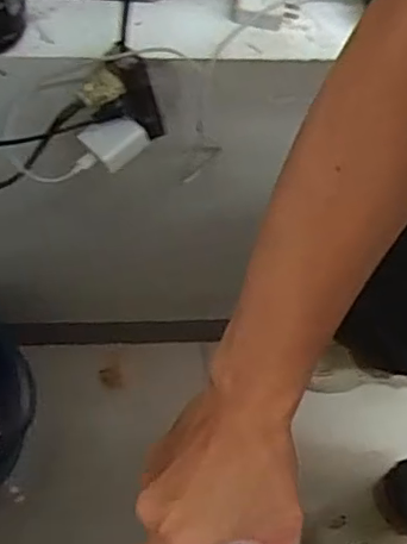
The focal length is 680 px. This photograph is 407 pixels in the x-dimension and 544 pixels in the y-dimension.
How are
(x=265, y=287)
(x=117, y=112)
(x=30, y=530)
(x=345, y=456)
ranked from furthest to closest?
(x=345, y=456) > (x=30, y=530) > (x=117, y=112) > (x=265, y=287)

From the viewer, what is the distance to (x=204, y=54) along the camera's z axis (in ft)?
2.154

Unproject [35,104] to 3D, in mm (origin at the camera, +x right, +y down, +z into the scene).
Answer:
(-175, -174, 695)

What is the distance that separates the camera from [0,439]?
1012 millimetres

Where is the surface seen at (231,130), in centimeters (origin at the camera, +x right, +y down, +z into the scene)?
(3.0, -15.3, 72.2)

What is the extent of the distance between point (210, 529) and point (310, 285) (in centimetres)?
14.6

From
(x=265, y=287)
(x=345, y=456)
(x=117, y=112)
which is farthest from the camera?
(x=345, y=456)

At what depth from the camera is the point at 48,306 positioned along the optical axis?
4.009ft

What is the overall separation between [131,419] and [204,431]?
967 millimetres

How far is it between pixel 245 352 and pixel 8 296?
88.0 cm

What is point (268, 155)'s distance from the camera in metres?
0.769

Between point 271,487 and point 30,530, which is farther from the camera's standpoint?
point 30,530

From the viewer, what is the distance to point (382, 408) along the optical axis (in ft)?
4.568

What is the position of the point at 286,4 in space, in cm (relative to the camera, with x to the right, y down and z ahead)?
(8.4, -27.3, 66.9)

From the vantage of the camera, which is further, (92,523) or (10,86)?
(92,523)

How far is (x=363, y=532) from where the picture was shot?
49.14 inches

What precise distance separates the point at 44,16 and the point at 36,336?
31.24 inches

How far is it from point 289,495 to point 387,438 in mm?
1036

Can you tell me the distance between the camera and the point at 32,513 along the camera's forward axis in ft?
4.011

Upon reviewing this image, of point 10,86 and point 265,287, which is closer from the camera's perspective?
point 265,287

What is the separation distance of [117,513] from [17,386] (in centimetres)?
32.0

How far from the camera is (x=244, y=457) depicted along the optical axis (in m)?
0.393

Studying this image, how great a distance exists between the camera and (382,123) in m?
0.305
